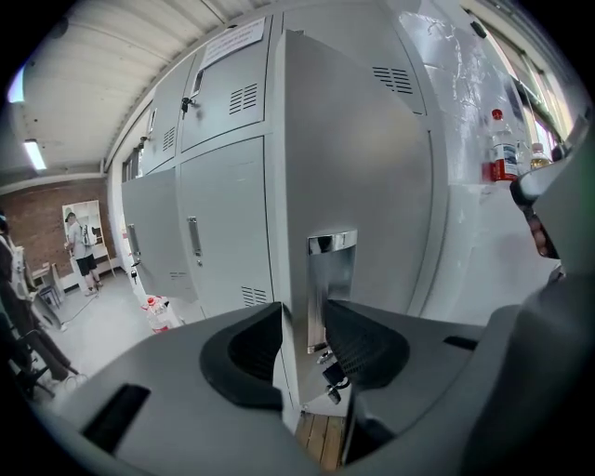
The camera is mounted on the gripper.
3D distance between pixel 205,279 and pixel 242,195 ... 27.4 cm.
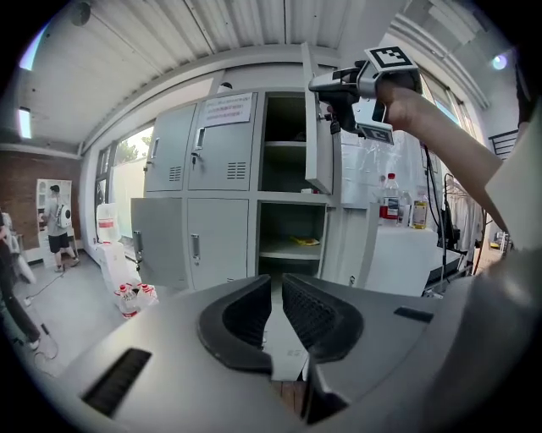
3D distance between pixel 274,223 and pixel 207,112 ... 70.0 cm.
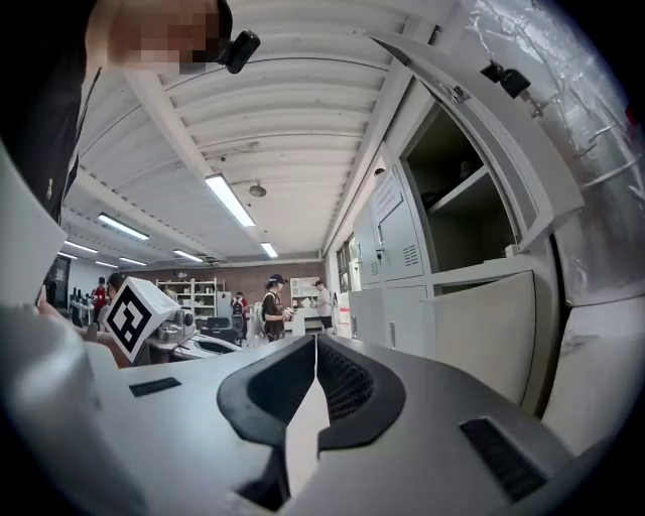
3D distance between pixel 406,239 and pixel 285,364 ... 53.6 cm.
